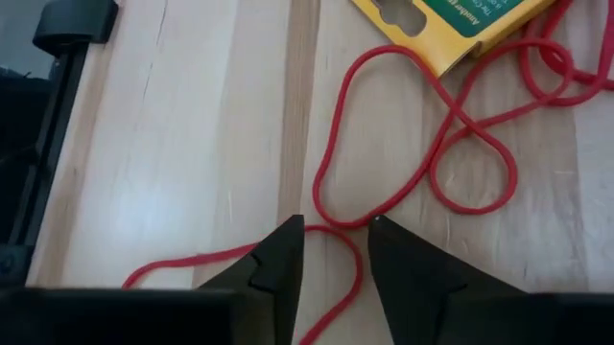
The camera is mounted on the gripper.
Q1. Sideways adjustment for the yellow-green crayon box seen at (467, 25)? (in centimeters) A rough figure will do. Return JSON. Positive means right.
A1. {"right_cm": 4}

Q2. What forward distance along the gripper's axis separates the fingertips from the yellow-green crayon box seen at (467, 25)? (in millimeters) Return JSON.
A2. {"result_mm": 19}

